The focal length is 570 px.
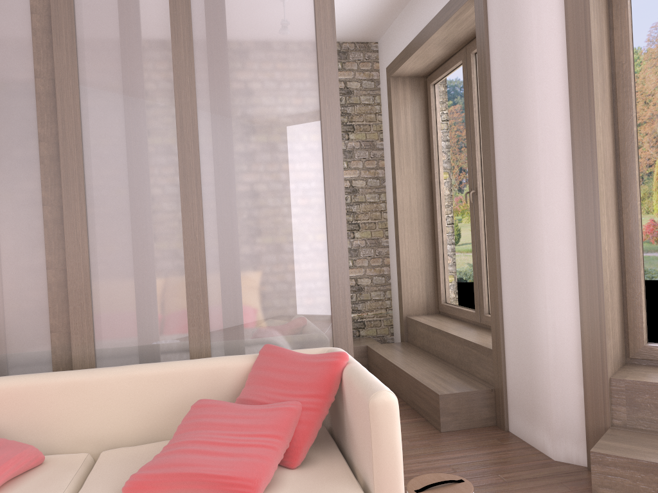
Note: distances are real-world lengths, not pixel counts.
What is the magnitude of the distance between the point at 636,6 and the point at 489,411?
2498 millimetres

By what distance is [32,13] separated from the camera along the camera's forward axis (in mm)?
2667

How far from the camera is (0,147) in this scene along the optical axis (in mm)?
2655

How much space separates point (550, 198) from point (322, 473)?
6.19ft

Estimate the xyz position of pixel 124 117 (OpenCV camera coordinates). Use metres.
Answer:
(-0.97, -0.61, 2.72)

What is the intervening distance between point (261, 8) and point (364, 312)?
360cm

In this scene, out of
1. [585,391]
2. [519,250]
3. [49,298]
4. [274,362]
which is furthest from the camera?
[519,250]

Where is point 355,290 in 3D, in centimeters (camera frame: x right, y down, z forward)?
(27, 45, 579)

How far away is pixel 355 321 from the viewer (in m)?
5.78

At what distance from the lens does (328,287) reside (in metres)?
2.85

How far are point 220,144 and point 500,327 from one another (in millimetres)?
2030

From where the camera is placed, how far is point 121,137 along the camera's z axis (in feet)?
8.90

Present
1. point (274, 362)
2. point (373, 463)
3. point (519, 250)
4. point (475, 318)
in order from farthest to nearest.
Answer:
1. point (475, 318)
2. point (519, 250)
3. point (274, 362)
4. point (373, 463)

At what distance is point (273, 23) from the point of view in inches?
110

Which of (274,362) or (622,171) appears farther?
(622,171)

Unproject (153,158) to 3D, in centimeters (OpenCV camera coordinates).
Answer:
(-84, -42, 274)

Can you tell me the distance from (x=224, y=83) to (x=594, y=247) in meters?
2.00

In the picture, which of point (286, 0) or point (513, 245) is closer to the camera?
point (286, 0)

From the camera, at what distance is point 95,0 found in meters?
2.69

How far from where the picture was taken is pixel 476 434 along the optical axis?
3.51m

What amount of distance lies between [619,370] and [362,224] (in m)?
3.17

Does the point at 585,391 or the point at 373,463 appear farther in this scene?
the point at 585,391

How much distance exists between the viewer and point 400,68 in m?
5.13
